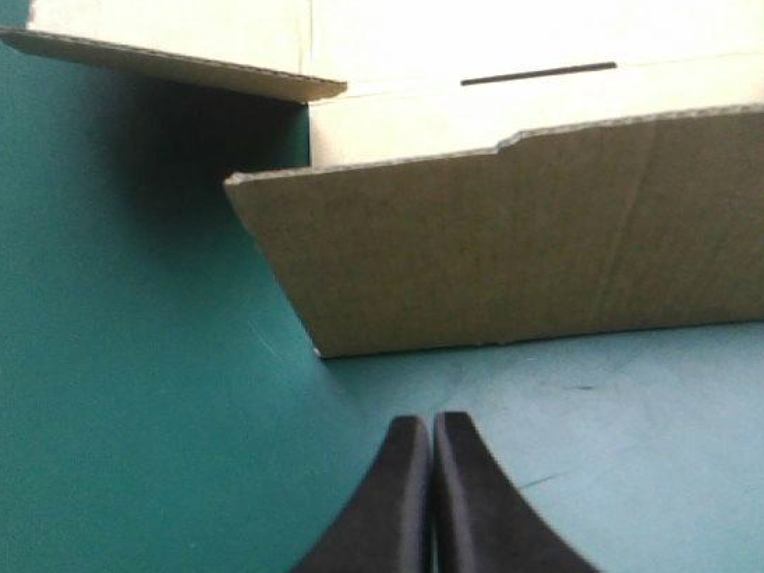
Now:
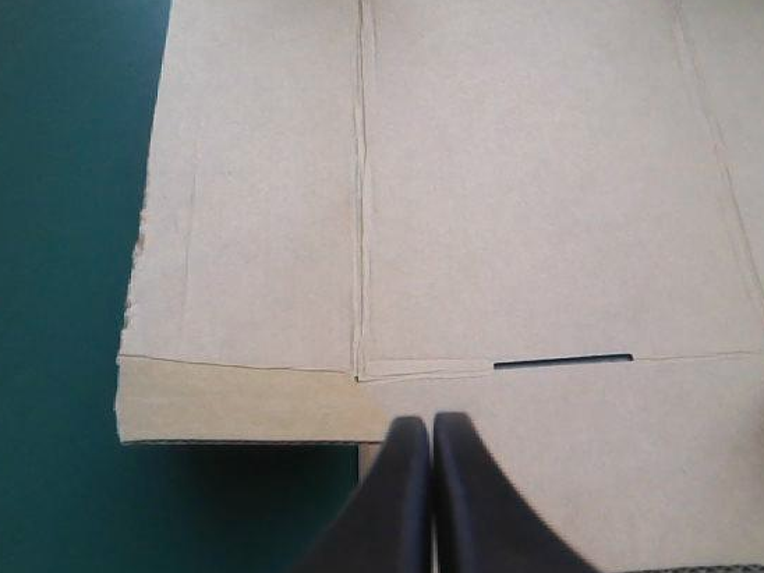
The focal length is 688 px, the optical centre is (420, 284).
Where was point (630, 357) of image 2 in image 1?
[614, 65]
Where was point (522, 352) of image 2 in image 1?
[492, 67]
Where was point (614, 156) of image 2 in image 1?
out of view
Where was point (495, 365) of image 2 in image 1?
[462, 83]
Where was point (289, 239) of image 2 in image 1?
out of view
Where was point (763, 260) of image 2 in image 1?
out of view
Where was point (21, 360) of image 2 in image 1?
out of view
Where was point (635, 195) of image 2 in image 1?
out of view
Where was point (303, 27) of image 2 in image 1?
out of view
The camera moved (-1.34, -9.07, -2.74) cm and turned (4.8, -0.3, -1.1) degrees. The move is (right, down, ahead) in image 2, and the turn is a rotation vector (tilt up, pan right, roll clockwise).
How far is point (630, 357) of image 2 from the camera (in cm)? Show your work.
In image 1: (614, 65)
Lens distortion: small
Without the rotation = (614, 65) rotated by (-4.8, 0.3, 1.1) degrees = (617, 130)
Parallax in y = 130 - 357 = -227 px
Pixels from centre = 130 - 284 = -154 px
Depth = (focal length · move down - pixels from centre · move ahead) / parallax = (688 · (-9.07) - (-154) · (-2.74)) / (-227) = (-6240.16 - 421.96) / (-227) = -6662.12 / (-227) = 29.3 cm
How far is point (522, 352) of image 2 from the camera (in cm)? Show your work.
In image 1: (492, 67)
Lens distortion: small
Without the rotation = (492, 67) rotated by (-4.8, 0.3, 1.1) degrees = (498, 130)
Parallax in y = 130 - 352 = -222 px
Pixels from centre = 130 - 284 = -154 px
Depth = (focal length · move down - pixels from centre · move ahead) / parallax = (688 · (-9.07) - (-154) · (-2.74)) / (-222) = (-6240.16 - 421.96) / (-222) = -6662.12 / (-222) = 30.0 cm
